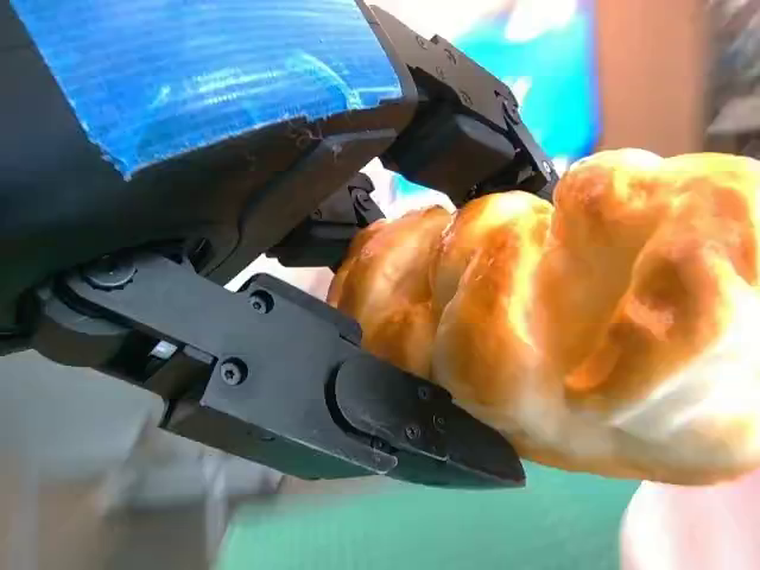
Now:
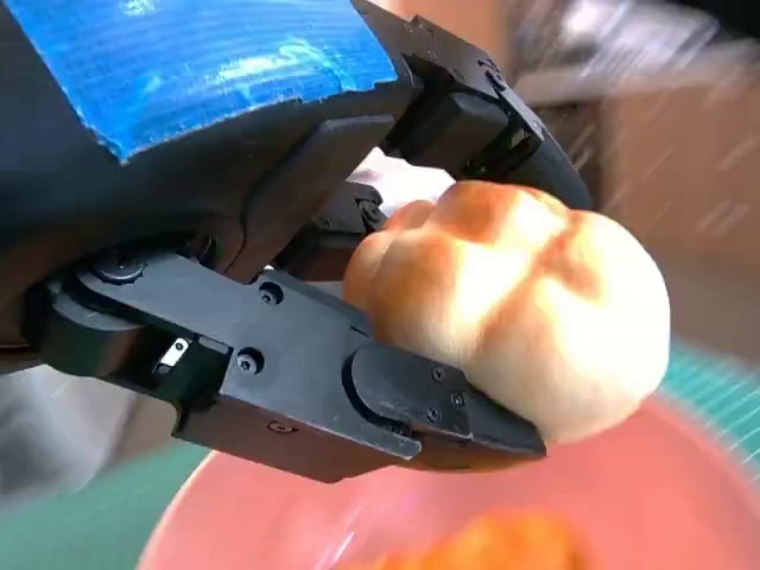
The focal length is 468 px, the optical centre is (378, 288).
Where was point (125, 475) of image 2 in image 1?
[402, 492]
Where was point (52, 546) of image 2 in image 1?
[362, 545]
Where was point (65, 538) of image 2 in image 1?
[370, 540]
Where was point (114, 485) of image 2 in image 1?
[395, 499]
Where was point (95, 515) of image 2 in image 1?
[388, 525]
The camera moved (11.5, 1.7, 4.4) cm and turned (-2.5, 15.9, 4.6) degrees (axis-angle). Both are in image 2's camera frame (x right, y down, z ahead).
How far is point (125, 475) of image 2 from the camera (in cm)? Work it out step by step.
Match in image 1: (402, 492)
Lens distortion: small
Without the rotation = (402, 492) rotated by (2.5, -15.9, -4.6) degrees = (287, 474)
Disparity in x = 287 - 125 = 162 px
Pixels from centre = 287 - 378 = -91 px
Depth = (focal length * move right - pixels from centre * move ahead) / disparity = (468 * 11.5 - (-91) * 4.4) / 162 = (5382 - (-400.4)) / 162 = 5782.4 / 162 = 35.7 cm
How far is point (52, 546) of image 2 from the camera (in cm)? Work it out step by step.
Match in image 1: (362, 545)
Lens distortion: small
Without the rotation = (362, 545) rotated by (2.5, -15.9, -4.6) degrees = (250, 535)
Disparity in x = 250 - 52 = 198 px
Pixels from centre = 250 - 378 = -128 px
Depth = (focal length * move right - pixels from centre * move ahead) / disparity = (468 * 11.5 - (-128) * 4.4) / 198 = (5382 - (-563.2)) / 198 = 5945.2 / 198 = 30.0 cm
